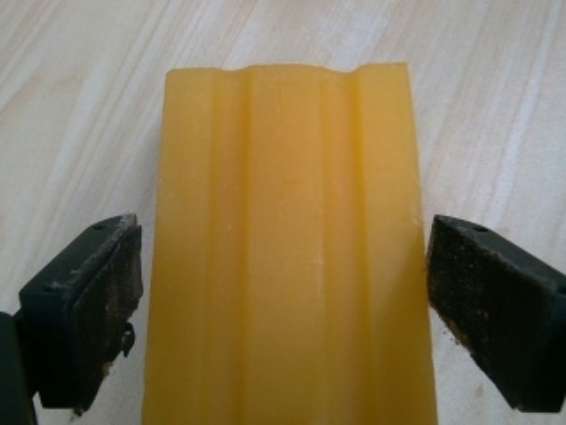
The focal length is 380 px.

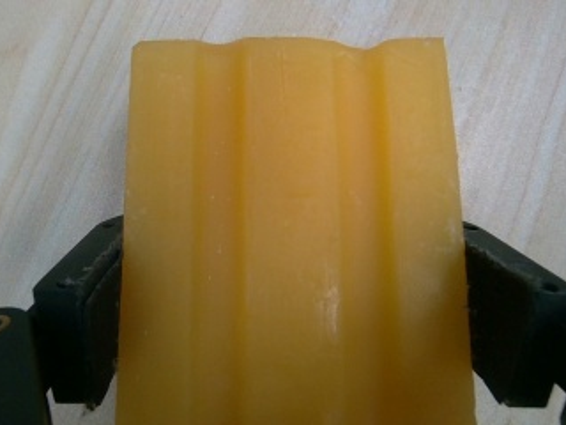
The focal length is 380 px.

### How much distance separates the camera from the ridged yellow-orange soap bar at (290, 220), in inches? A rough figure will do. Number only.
3

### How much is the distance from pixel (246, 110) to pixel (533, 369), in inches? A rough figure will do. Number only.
3

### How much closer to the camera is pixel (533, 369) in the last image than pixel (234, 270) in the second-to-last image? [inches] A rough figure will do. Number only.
1

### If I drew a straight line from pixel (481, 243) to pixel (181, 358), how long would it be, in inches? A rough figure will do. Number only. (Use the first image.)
3

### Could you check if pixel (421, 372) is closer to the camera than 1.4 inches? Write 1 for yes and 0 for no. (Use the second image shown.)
0

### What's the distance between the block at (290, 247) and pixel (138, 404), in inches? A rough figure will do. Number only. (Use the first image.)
3

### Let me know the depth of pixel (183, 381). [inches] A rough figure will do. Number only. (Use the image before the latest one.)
4

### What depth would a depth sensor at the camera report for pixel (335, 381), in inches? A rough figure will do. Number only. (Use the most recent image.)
3

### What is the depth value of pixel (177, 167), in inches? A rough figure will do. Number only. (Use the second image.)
3

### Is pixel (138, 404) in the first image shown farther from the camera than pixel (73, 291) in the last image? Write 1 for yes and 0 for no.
1

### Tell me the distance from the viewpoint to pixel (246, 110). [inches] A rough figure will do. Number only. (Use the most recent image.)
3

